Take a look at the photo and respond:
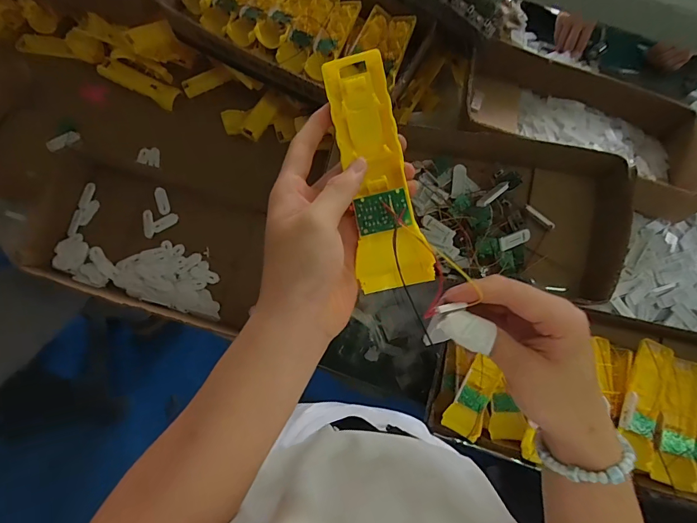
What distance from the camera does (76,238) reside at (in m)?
0.709

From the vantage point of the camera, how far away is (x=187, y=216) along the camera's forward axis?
722 millimetres

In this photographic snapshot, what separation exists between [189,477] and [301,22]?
69.7 centimetres

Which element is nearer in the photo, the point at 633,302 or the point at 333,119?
the point at 333,119

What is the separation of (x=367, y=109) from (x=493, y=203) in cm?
40.5

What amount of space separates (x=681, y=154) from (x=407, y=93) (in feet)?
1.685

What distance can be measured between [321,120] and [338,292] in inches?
4.75

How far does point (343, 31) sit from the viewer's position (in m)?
0.684

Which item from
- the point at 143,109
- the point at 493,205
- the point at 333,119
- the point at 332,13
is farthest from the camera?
the point at 143,109

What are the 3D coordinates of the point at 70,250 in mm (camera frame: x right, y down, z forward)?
(-482, -20, 704)

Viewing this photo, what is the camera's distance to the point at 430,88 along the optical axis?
77.7 cm

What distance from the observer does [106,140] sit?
30.38 inches

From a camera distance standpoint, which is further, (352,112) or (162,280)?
(162,280)

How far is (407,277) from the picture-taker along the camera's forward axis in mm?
266

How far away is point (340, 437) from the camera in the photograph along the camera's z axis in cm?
38.5

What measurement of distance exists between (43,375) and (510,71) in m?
1.458

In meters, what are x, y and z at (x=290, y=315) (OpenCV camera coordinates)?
(-0.033, 0.032, 0.235)

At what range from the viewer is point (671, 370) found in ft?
1.831

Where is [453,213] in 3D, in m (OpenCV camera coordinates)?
(0.165, -0.075, 0.640)

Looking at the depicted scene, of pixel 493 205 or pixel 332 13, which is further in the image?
pixel 332 13

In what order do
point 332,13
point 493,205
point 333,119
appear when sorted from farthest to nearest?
point 332,13 → point 493,205 → point 333,119

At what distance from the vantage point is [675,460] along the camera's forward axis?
534 mm

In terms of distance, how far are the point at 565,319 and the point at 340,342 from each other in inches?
18.34
